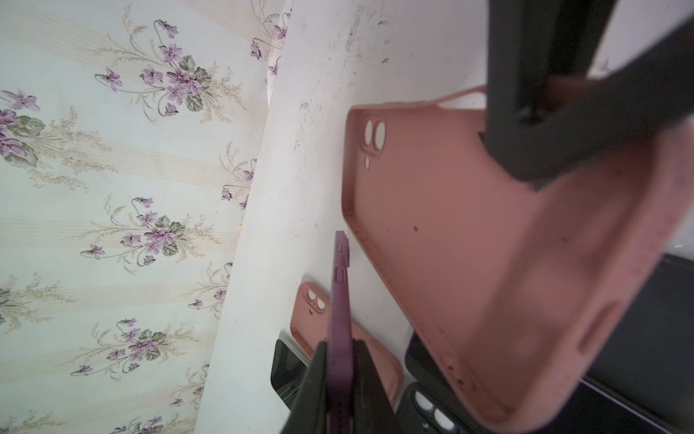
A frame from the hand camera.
Input: Find the distance between the pink phone case located at (469, 244) and the camera. A rough figure will do.
Output: Approximately 8 cm.
Input: What is the depth value of the purple phone located at (340, 300)? A rough figure will do.
Output: Approximately 10 cm.
Input: Which is nearest the camera out of the point at (215, 43) and the point at (368, 314)?
Output: The point at (368, 314).
Input: what is distance of the point at (84, 50) to the camera
A rough figure will do.
Output: Approximately 29 cm.
Input: how far away is the point at (600, 38) from the camera in this shot
A rough figure will do.
Output: Approximately 5 cm.
Input: If I'm looking through this camera, how far away is the point at (437, 242)? A rough figure will do.
Output: Approximately 9 cm.
Input: Give me the direct distance from the point at (84, 50) to the purple phone located at (340, 300). A rough figure will do.
Output: Approximately 43 cm.
Input: Along the viewing direction, how far away is the point at (363, 68)? A rough figure will do.
Output: Approximately 27 cm.
